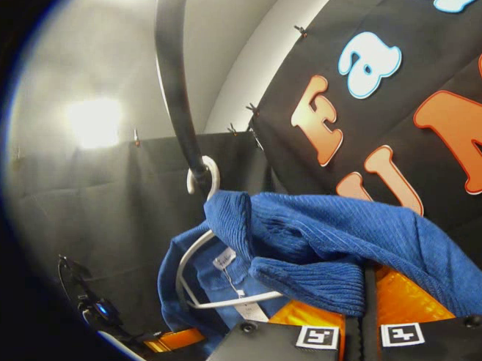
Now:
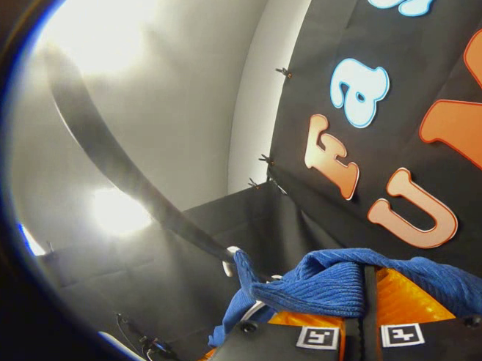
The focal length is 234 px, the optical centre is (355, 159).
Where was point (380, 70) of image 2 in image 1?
[395, 50]
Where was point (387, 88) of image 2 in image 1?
[396, 67]
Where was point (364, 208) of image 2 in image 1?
[335, 178]
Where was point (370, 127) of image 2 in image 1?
[367, 100]
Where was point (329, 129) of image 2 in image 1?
[326, 92]
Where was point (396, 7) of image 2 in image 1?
[432, 0]
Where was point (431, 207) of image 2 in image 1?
[402, 192]
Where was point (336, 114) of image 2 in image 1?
[338, 80]
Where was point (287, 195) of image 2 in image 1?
[261, 149]
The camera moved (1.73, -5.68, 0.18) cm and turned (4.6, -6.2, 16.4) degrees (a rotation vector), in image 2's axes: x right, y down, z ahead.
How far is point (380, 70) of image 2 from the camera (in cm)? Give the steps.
Match in image 1: (395, 50)
Lens distortion: too large to triangulate
Depth by eye ≈ 67.9 cm
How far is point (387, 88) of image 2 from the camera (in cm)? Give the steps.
Match in image 1: (396, 67)
Lens distortion: too large to triangulate
Depth by eye ≈ 68.0 cm
